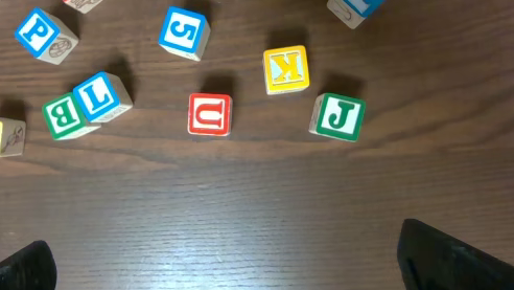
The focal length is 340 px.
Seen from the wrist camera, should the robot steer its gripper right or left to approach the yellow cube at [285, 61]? right
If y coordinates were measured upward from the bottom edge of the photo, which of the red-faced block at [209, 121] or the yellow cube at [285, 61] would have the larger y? the yellow cube
